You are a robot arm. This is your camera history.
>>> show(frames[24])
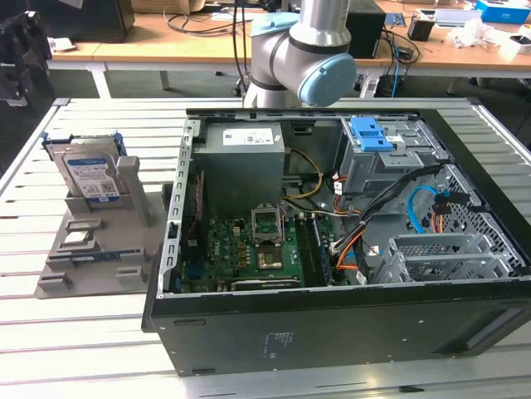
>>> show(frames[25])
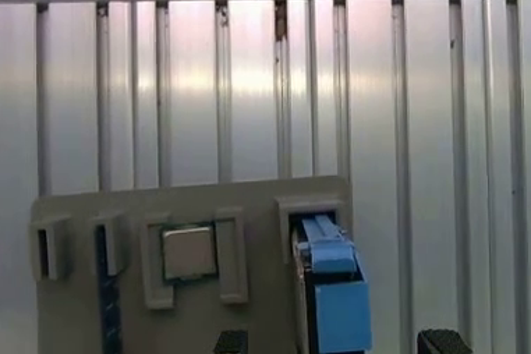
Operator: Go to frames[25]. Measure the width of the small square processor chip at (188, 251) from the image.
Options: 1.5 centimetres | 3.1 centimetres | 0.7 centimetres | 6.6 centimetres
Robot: 3.1 centimetres
